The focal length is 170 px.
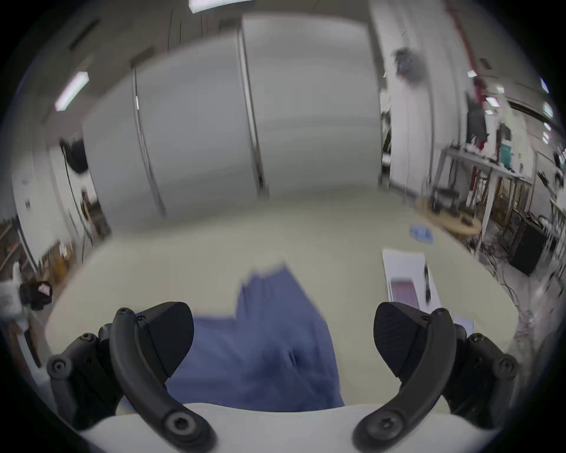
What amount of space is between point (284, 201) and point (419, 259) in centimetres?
72.4

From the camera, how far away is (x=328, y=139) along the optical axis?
1286mm

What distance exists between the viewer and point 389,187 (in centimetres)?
218.9

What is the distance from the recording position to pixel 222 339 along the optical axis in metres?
0.293

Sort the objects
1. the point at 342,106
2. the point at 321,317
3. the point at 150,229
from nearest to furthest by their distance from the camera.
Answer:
the point at 321,317 < the point at 150,229 < the point at 342,106

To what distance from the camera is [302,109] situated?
114.3cm

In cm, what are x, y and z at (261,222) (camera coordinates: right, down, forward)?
(-9.7, -2.1, 74.8)

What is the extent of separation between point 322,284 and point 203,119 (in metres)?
1.439

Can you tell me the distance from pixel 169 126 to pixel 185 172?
1.513ft

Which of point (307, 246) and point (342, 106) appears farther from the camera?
point (342, 106)

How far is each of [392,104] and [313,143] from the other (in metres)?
1.558

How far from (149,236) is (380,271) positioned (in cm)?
114.8

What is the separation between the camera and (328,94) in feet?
3.578

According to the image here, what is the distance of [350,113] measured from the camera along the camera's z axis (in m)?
1.181

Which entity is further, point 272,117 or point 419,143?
point 419,143

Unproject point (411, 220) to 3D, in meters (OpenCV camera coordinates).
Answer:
(0.566, -0.028, 0.595)

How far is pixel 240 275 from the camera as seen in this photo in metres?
0.477

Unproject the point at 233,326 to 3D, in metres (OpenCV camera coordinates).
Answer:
(-0.111, 0.226, 0.326)

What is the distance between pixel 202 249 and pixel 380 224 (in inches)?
28.20

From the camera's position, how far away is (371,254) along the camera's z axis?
1.547 ft

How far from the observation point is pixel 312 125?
1.216m

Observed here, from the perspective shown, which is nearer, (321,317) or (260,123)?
(321,317)

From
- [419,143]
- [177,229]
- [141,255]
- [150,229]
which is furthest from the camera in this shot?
[419,143]
